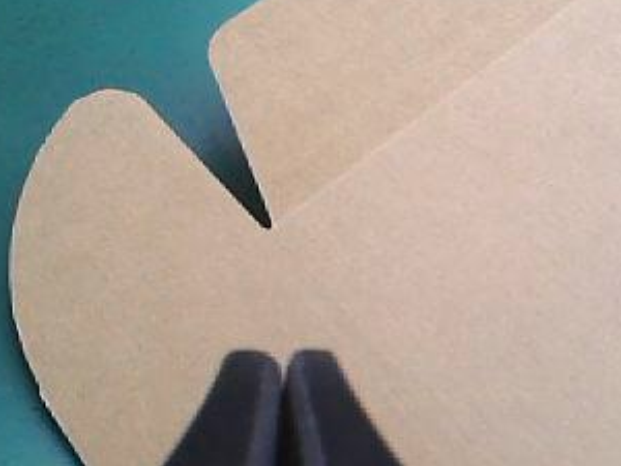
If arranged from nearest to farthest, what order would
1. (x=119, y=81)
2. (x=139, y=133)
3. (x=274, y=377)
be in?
(x=274, y=377), (x=139, y=133), (x=119, y=81)

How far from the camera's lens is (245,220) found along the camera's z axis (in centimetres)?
37.0

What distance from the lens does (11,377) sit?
35.9 centimetres

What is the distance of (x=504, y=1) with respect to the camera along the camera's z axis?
1.310 ft

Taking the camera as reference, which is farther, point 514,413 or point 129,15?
point 129,15

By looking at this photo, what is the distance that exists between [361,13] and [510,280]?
0.131 meters

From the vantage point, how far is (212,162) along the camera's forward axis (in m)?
0.436

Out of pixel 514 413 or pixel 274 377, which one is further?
pixel 514 413

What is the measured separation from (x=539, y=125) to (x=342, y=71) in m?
0.078

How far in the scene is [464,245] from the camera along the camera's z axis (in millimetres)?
357

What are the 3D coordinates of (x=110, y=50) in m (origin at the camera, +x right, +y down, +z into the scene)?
(-0.093, -0.085, 0.467)

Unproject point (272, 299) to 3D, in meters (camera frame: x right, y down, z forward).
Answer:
(-0.013, 0.023, 0.358)

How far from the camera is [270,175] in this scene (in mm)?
379

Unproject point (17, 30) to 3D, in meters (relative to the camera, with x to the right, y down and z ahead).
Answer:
(-0.136, -0.094, 0.464)

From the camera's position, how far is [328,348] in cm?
34.8

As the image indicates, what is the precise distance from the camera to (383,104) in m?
0.386

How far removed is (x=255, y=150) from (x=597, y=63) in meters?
0.131

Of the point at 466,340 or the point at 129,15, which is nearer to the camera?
the point at 466,340

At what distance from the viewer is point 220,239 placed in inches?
14.53

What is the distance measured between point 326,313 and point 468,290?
4.9 centimetres

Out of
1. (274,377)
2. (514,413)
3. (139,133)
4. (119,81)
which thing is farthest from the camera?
(119,81)

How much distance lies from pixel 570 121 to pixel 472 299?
78mm
